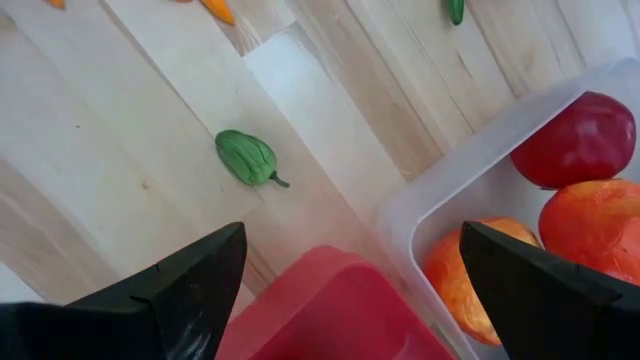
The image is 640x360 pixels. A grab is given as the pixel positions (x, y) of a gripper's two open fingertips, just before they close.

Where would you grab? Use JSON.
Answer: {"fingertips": [[248, 200], [259, 118]]}

